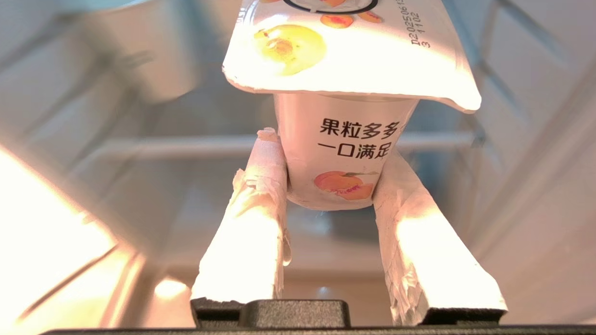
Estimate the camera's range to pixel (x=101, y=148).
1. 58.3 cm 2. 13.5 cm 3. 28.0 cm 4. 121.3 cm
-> 3
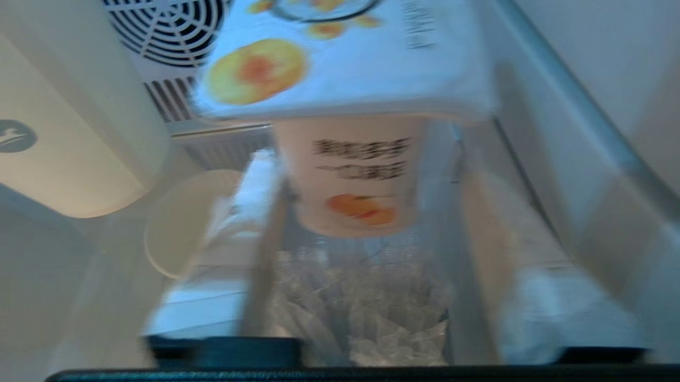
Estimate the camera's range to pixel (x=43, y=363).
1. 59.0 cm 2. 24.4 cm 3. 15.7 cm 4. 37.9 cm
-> 2
